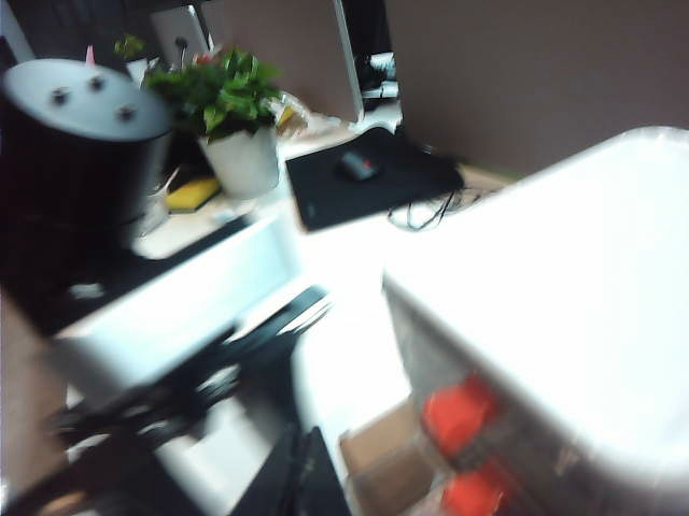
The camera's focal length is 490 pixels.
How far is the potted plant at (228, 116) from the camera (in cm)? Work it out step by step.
Physical span ~ 17.5 cm
Edge pixels: (198, 140), (271, 85)
Span in pixels = sqrt((271 - 198)**2 + (140 - 85)**2) = 91 px
Distance from the camera = focal length * physical span / span in pixels = 490 * 17.5 / 91 = 94.2 cm
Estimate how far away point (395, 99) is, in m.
1.403
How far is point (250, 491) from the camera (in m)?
0.080
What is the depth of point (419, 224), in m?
0.757
